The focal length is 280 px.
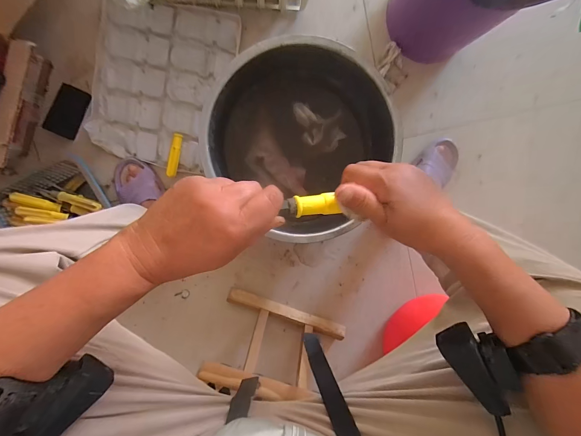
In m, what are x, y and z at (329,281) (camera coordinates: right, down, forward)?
(0.101, 0.162, 0.711)

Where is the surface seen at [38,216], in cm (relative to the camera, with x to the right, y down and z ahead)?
(-52.2, -0.3, 57.7)

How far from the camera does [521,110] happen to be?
2.346 feet

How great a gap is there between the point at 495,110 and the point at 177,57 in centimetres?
78.7

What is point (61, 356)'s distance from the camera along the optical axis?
19.2cm

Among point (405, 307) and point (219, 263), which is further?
point (405, 307)

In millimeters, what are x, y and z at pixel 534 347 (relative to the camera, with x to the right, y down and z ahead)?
(186, 99, 213)

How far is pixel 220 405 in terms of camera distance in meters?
0.32

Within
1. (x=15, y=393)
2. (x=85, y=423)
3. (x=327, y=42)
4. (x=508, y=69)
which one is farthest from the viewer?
(x=508, y=69)

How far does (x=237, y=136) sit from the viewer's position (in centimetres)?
61.0

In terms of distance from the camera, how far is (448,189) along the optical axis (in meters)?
0.74

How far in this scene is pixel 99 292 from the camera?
195 millimetres

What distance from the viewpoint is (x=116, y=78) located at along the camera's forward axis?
0.62 meters

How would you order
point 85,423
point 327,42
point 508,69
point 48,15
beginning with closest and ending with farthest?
point 85,423 → point 327,42 → point 48,15 → point 508,69

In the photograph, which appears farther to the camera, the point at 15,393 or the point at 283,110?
the point at 283,110

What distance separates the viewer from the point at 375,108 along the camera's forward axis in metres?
0.57

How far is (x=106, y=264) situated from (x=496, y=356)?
12.25 inches

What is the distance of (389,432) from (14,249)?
1.374ft

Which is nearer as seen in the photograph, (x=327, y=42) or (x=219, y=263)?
(x=219, y=263)

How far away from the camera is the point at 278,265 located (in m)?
0.70

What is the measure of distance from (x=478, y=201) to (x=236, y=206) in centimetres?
73.7

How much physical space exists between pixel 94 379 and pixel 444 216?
1.048 ft

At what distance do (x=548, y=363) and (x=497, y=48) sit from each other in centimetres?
76.9
